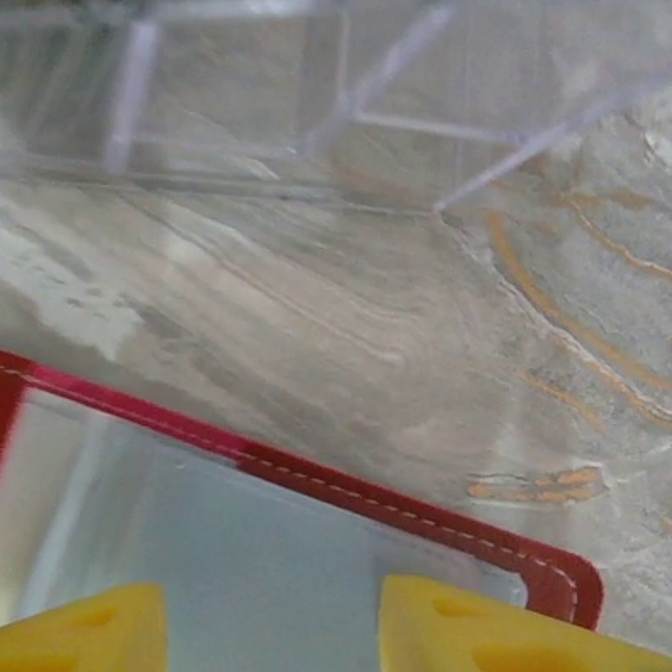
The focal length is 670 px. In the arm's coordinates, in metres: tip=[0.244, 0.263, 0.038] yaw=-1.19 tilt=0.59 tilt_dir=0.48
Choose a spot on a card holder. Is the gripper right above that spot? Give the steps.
Card holder: pixel (233, 545)
Going straight down, the gripper lands at: (283, 580)
Offset right in the picture ≈ -0.009 m
Offset up in the picture ≈ 0.006 m
Picture right, in the arm's axes = (cos(yaw), sin(yaw)) = (cos(-1.19), sin(-1.19)) = (0.372, -0.928)
Picture up, in the arm's axes = (-sin(yaw), cos(yaw)) = (0.928, 0.372)
Move = offset right × picture right + offset up × picture up = -0.009 × (0.372, -0.928) + 0.006 × (0.928, 0.372) = (0.002, 0.011) m
New position = tip + move = (0.244, 0.263) + (0.002, 0.011) = (0.246, 0.274) m
Length of the move = √(0.002² + 0.011²) = 0.011 m
Lined up (within 0.02 m)? 0.011 < 0.02, so yes
